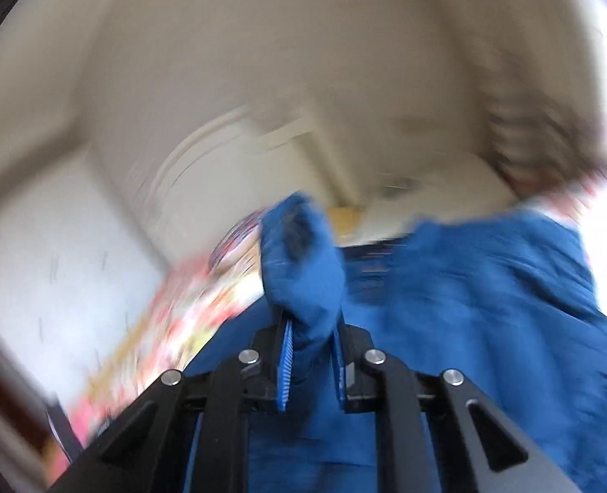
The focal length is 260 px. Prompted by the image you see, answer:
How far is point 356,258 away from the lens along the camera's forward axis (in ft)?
1.273

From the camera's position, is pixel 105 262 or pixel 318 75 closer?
pixel 318 75

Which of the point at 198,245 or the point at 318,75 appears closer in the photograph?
the point at 318,75

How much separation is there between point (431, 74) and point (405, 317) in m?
0.936

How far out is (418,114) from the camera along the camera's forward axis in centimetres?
81.9

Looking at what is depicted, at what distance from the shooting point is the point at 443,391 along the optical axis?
61 mm

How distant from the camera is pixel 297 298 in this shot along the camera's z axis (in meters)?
0.100

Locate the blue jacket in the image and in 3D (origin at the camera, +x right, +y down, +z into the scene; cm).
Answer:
[480,296], at (15.9, 4.6, 18.9)

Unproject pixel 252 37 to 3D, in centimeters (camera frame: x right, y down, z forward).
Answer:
(-23.1, -90.6, 82.4)

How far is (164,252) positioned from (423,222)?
2.102m

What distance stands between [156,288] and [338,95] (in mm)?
2201

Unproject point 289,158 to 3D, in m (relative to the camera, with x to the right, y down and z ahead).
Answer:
(-0.063, -0.393, 1.093)

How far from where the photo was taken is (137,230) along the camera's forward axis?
2.009 metres

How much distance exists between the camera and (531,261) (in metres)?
0.169

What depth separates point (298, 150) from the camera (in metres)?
1.058

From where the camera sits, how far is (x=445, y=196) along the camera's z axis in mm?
700

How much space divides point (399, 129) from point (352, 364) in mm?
1010

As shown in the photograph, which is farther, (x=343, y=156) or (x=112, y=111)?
(x=112, y=111)
